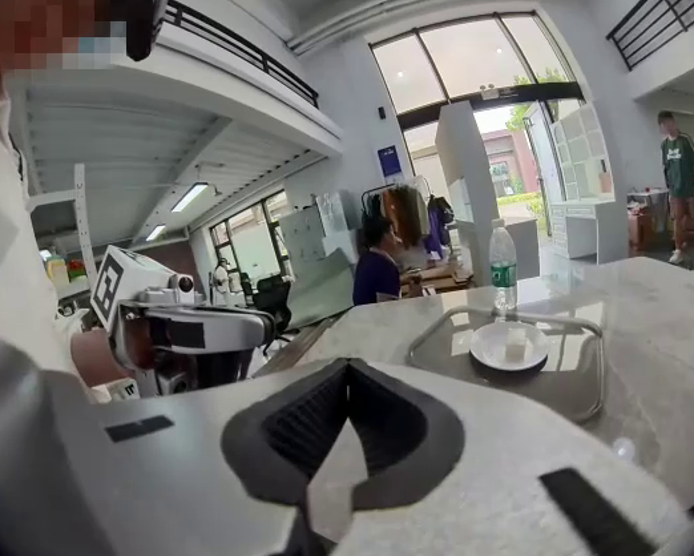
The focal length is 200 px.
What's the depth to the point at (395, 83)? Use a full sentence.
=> In camera coordinates, the point at (395, 83) has a depth of 2.53 metres.
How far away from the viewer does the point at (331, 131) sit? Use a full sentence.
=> By my estimate, the point at (331, 131) is 2.74 metres from the camera.
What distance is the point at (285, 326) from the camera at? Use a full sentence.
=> From where the picture was taken, the point at (285, 326) is about 2.63 metres away.
